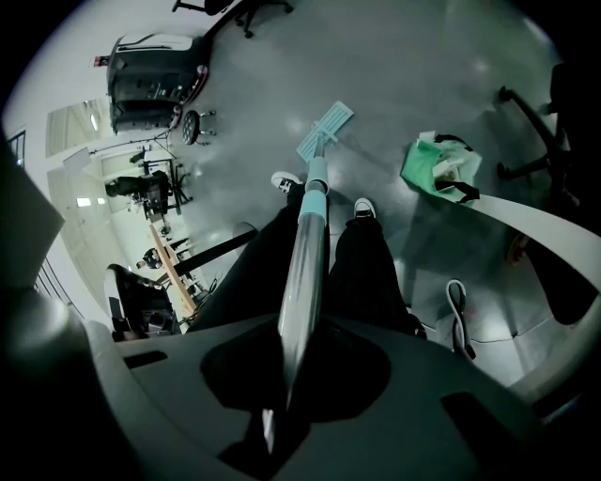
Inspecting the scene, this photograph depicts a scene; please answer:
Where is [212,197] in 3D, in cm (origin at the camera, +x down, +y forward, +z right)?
(-50.9, 147.1, -103.1)

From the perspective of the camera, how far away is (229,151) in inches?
41.44

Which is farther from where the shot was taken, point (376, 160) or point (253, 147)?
point (253, 147)

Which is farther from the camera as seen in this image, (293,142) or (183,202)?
(183,202)

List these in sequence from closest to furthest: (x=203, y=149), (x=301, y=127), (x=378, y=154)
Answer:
(x=378, y=154), (x=301, y=127), (x=203, y=149)

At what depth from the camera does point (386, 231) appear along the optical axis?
0.672 metres

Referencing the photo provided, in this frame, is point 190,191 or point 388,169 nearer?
point 388,169

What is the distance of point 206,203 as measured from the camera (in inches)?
63.70

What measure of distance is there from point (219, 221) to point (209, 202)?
27.4 centimetres

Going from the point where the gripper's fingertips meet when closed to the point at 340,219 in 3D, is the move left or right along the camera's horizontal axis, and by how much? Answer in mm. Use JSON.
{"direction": "right", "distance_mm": 236}

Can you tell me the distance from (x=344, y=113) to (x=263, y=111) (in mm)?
580

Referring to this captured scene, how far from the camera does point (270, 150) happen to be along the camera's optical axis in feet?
2.800

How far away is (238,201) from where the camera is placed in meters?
1.228

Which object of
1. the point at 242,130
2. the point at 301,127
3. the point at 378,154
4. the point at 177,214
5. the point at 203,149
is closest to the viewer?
the point at 378,154

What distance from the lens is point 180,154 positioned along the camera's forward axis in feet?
5.322

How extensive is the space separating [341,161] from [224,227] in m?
1.449

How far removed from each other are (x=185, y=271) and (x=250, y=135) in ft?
3.482

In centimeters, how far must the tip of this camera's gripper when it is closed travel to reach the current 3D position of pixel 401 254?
78.1

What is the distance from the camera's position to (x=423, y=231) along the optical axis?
0.566 metres

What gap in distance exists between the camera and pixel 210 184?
1.400 metres

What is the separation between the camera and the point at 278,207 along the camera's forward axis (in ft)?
3.303

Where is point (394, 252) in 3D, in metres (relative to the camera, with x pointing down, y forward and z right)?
(0.060, 0.680, 0.506)

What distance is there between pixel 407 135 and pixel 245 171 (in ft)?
3.599

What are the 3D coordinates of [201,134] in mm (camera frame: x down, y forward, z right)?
(-1202, 1182, -1120)

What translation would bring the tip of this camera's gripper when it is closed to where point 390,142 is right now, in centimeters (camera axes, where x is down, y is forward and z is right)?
(-50.7, 40.3, 41.8)

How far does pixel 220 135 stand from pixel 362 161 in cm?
128.4
